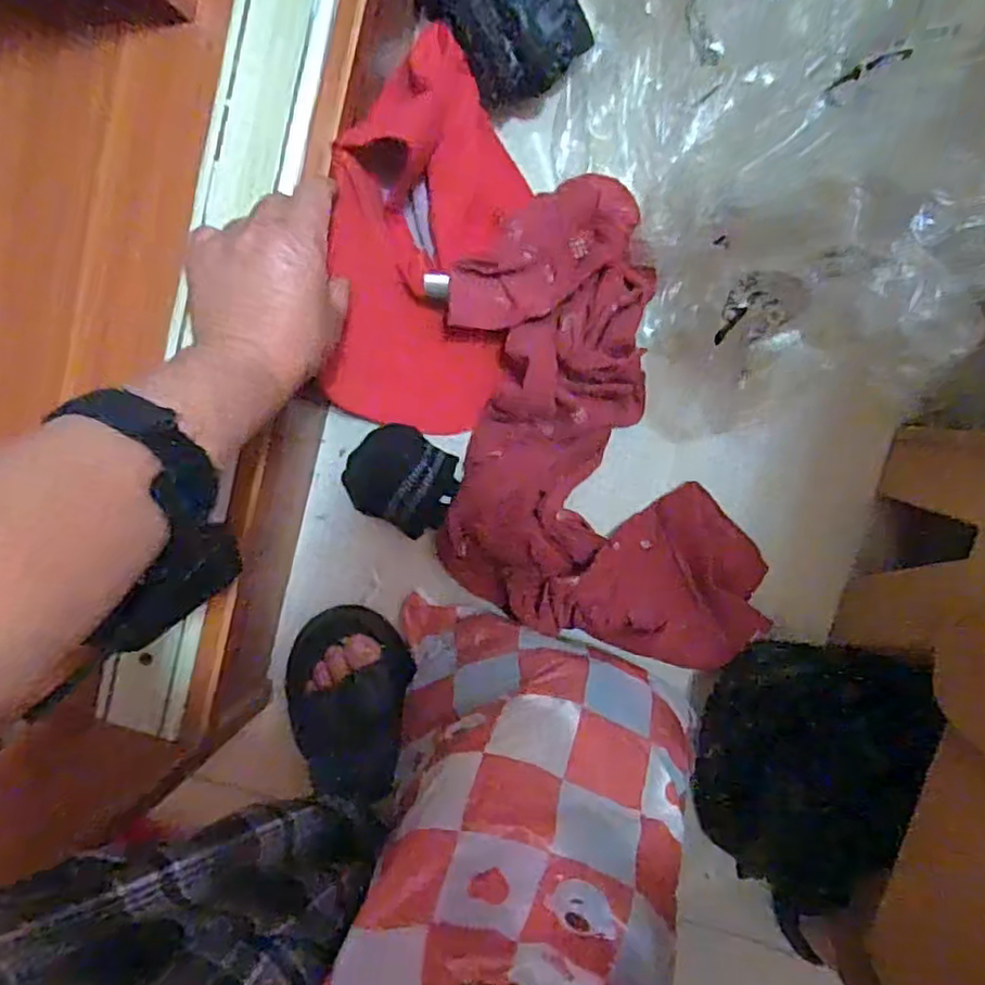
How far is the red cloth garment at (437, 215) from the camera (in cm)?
49.5
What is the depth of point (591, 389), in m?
0.488
